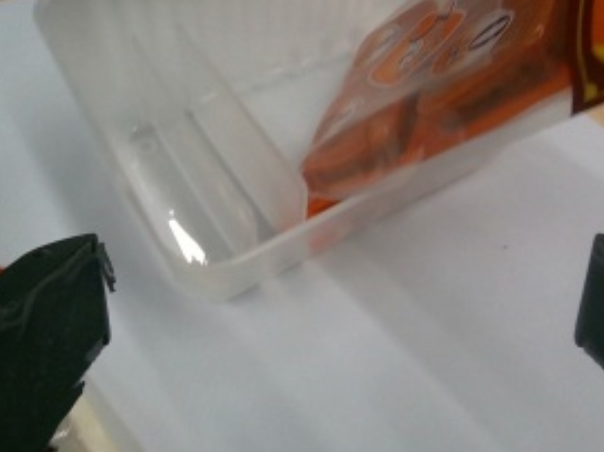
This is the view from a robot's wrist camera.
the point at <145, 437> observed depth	7.9 inches
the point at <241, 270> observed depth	8.0 inches
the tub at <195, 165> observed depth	11.0 inches
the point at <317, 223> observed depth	8.1 inches
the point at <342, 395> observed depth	8.5 inches
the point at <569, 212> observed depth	11.1 inches
